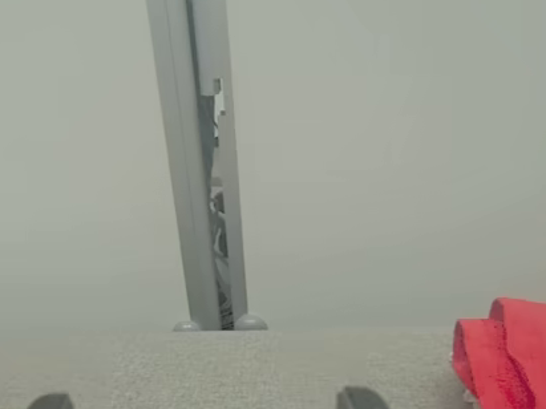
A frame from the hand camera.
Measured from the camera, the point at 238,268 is 0.758 m away.
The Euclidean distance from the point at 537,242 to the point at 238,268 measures 0.320 m.
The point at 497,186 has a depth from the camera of 0.720 m.
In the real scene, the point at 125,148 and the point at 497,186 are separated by 0.388 m, point to point.
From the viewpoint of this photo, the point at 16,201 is 0.730 m away.
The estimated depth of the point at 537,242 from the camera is 0.734 m.
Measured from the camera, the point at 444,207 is 0.726 m away.
